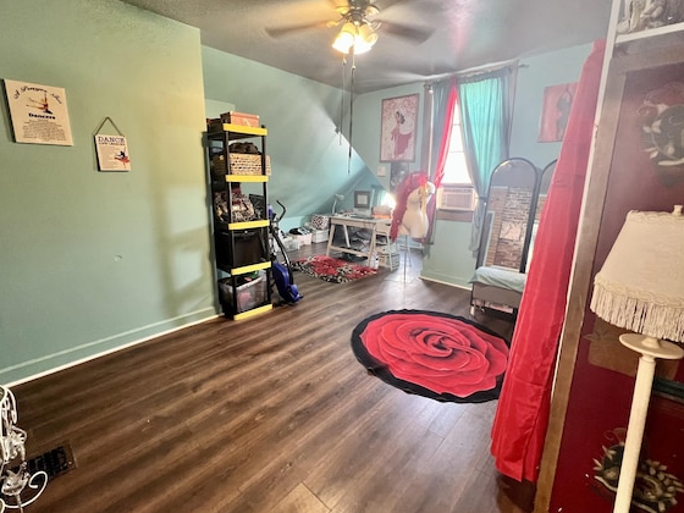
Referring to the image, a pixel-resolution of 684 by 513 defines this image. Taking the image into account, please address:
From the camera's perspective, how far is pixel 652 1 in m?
0.90

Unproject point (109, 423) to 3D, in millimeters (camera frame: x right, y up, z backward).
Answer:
(-1304, -927, -1711)

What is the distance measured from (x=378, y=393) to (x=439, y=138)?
308 cm

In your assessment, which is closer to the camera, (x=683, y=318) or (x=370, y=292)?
(x=683, y=318)

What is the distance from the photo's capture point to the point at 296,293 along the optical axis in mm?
3288

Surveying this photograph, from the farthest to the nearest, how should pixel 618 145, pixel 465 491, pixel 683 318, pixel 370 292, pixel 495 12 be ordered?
pixel 370 292
pixel 495 12
pixel 465 491
pixel 618 145
pixel 683 318

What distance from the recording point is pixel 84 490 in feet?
4.43

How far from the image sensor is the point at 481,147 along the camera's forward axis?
3399 mm

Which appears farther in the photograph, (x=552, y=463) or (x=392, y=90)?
(x=392, y=90)

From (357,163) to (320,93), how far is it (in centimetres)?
198

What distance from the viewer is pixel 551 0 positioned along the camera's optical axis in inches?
76.7

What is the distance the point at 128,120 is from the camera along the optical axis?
2.20 meters

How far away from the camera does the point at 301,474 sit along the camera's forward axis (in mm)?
1448

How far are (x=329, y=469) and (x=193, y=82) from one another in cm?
295

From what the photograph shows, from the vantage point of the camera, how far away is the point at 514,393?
4.34 feet

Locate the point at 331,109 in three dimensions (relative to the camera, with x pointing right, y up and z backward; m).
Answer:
(-0.16, 2.21, -4.39)

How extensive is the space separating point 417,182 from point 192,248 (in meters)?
2.61

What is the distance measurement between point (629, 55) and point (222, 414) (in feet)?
7.65

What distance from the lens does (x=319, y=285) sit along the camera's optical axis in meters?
3.85

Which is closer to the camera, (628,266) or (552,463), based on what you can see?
(628,266)

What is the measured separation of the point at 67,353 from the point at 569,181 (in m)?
3.14

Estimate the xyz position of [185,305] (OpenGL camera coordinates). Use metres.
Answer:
(-1.44, -0.44, -2.77)

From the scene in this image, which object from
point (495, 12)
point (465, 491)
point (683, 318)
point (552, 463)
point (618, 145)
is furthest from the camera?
point (495, 12)
